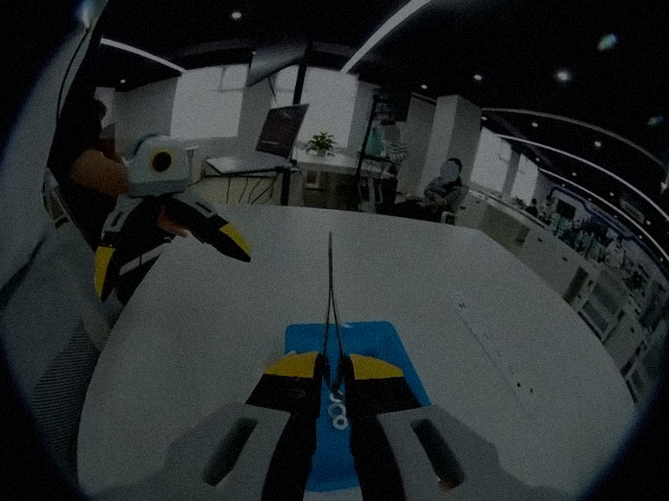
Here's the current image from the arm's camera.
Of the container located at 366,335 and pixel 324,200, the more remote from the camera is pixel 324,200.
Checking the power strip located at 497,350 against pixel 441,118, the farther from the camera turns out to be pixel 441,118.
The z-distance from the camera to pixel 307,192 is 346cm.
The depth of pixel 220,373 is 19cm.
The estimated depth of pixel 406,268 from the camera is 47cm.
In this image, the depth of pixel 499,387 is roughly 21cm.
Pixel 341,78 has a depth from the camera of 327cm.
